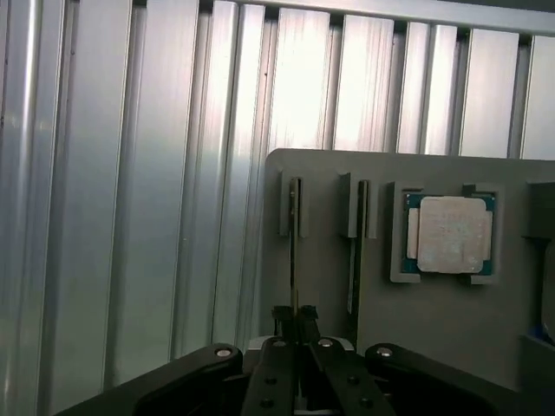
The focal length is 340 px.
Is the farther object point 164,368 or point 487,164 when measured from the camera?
point 487,164

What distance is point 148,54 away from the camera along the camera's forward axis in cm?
20.5

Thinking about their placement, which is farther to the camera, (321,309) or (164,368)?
(321,309)

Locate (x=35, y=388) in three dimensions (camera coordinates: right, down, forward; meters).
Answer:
(-0.147, 0.107, 0.205)

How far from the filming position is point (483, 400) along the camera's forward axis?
0.077 meters

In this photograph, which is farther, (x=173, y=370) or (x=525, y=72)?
(x=525, y=72)

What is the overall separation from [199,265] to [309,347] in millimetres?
114

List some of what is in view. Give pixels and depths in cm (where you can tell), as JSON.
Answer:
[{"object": "ram", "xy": [293, 251]}, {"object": "square silver CPU chip", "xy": [451, 235], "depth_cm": 19.2}, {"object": "grey holder", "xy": [434, 321], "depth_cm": 20.5}]

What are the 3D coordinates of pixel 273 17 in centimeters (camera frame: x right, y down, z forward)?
(-0.2, -12.0, 21.0)

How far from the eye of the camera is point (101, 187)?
0.672ft

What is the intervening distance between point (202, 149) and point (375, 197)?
4.15 inches

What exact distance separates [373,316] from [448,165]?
102mm

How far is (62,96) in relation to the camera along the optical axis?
204 millimetres

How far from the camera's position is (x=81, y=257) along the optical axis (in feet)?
0.672

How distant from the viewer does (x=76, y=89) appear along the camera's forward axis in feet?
0.669

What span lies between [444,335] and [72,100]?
10.51 inches

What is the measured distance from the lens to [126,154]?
205 mm

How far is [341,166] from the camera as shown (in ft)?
0.666
